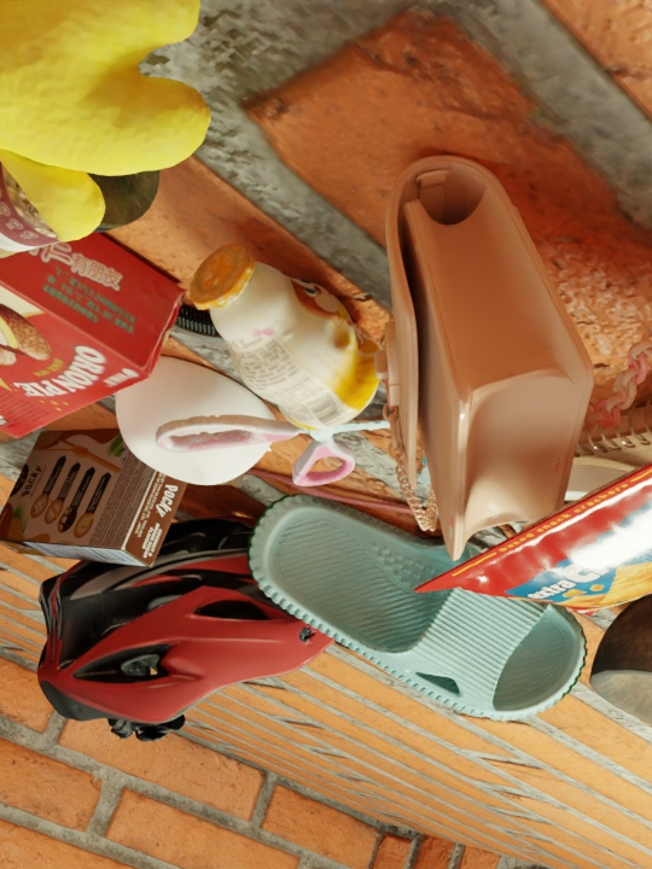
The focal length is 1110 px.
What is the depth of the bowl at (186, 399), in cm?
74.7
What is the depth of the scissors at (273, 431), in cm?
67.1
